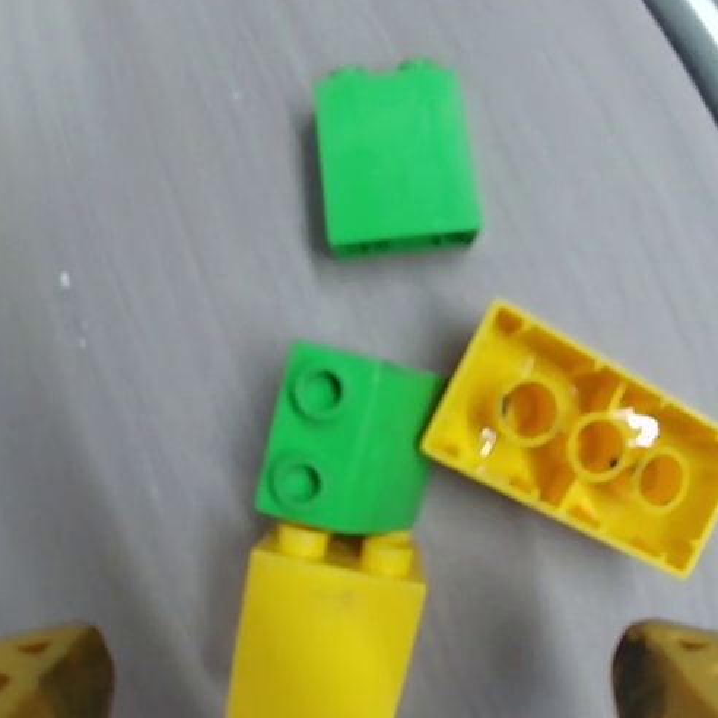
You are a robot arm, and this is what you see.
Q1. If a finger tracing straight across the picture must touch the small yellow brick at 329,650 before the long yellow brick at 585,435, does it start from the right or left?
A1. left

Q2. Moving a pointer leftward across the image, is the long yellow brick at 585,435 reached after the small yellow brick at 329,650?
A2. no

